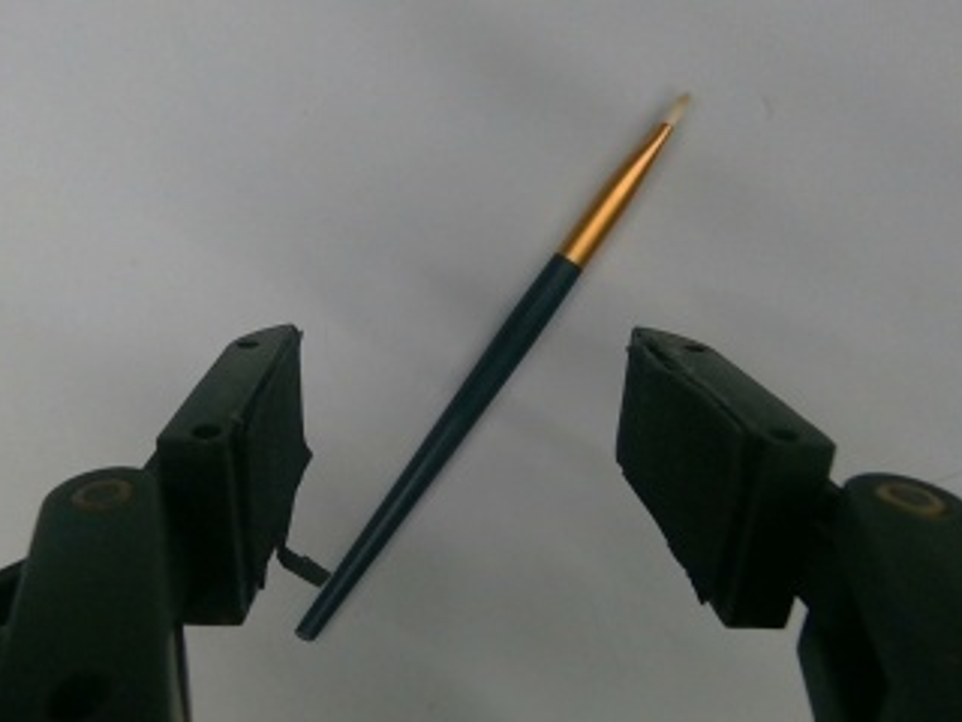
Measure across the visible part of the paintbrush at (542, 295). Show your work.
True span ≈ 15.8 cm
Opposite edges: (304, 639), (682, 96)
Span in pixels = √((682 − 304)² + (639 − 96)²) = 662 px
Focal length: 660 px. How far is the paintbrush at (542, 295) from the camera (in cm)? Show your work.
Distance = focal length × true span ÷ span in pixels = 660 × 15.8 ÷ 662 = 15.8 cm
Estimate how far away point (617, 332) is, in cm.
15.4
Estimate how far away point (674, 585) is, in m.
0.16
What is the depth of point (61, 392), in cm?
16.0
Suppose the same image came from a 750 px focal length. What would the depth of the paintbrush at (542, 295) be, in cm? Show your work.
Distance = focal length × true span ÷ span in pixels = 750 × 15.8 ÷ 662 = 17.9 cm
